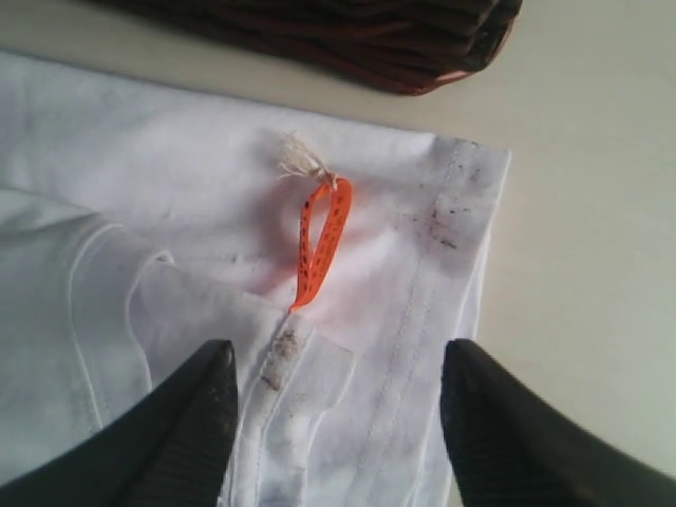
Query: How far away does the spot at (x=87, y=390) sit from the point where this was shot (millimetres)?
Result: 163 millimetres
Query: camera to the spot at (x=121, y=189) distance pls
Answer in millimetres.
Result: 192 millimetres
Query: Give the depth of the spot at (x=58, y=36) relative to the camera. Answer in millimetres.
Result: 203 millimetres
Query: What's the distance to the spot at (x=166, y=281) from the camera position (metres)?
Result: 0.161 metres
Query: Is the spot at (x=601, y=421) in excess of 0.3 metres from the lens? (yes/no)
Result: no
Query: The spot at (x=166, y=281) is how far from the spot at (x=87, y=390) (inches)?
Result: 1.7 inches
